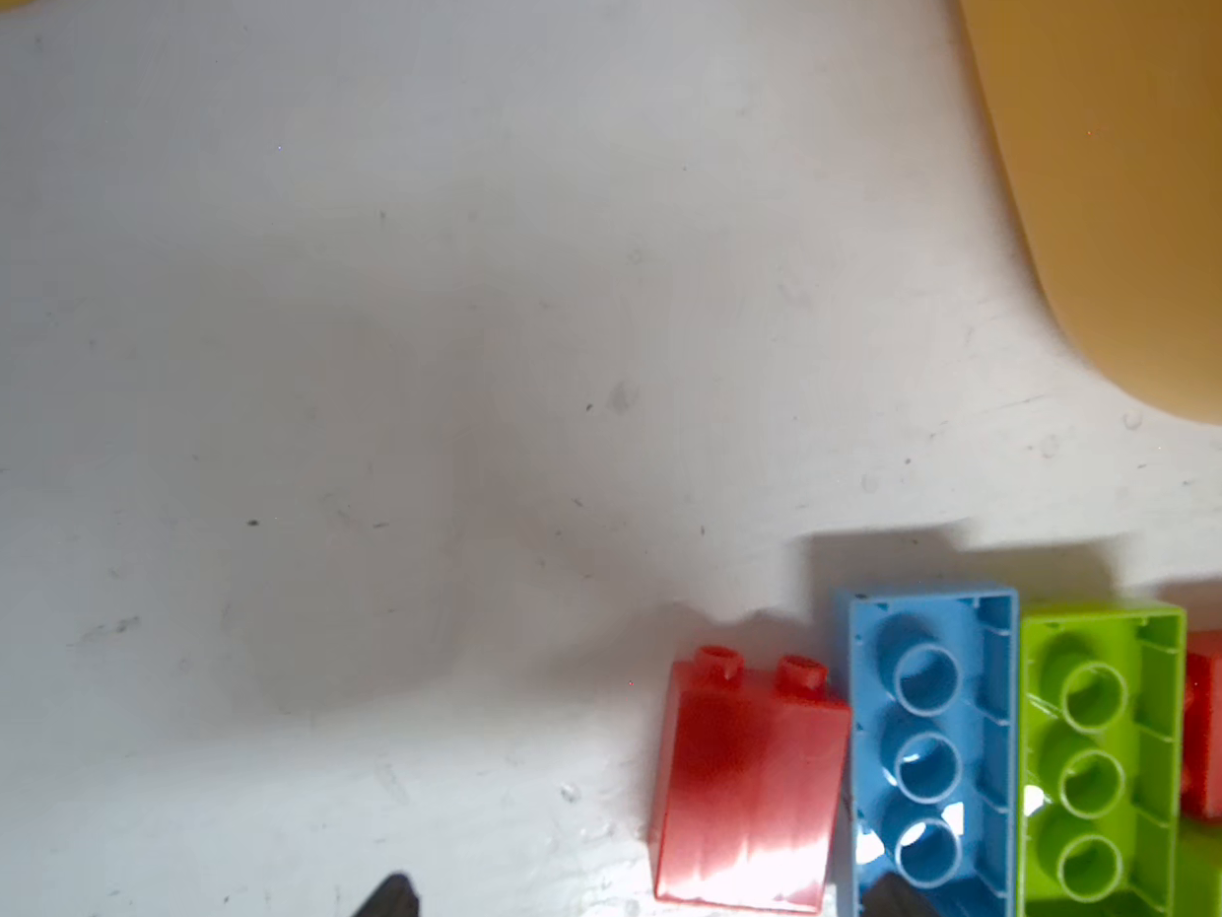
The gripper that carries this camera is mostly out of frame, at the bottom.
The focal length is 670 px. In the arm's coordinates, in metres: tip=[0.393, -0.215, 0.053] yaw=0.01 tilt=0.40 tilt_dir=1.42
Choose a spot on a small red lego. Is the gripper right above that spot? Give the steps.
Small red lego: pixel (746, 789)
Where the gripper would land: (619, 780)
Error right in the image ≈ 0.023 m
Error up in the image ≈ 0.004 m
Image right, in the arm's axes = (cos(yaw), sin(yaw)) = (cos(0.01), sin(0.01)) = (1.000, 0.010)
Image up, in the arm's axes = (-sin(yaw), cos(yaw)) = (-0.010, 1.000)
Move = error right × image right + error up × image up = 0.023 × (1.000, 0.010) + 0.004 × (-0.010, 1.000) = (0.023, 0.004) m
Target = tip + move = (0.393, -0.215) + (0.023, 0.004) = (0.416, -0.211) m
Distance to move = √(0.023² + 0.004²) = 0.023 m
Lined up (within 0.02 m)? 0.023 ≥ 0.02, so no
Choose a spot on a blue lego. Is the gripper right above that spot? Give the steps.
Blue lego: pixel (928, 749)
Where the gripper would land: (619, 780)
Error right in the image ≈ 0.061 m
Error up in the image ≈ 0.007 m
Image right, in the arm's axes = (cos(yaw), sin(yaw)) = (cos(0.01), sin(0.01)) = (1.000, 0.010)
Image up, in the arm's axes = (-sin(yaw), cos(yaw)) = (-0.010, 1.000)
Move = error right × image right + error up × image up = 0.061 × (1.000, 0.010) + 0.007 × (-0.010, 1.000) = (0.061, 0.008) m
Target = tip + move = (0.393, -0.215) + (0.061, 0.008) = (0.454, -0.207) m
Distance to move = √(0.061² + 0.008²) = 0.062 m
Lined up (within 0.02 m)? 0.062 ≥ 0.02, so no
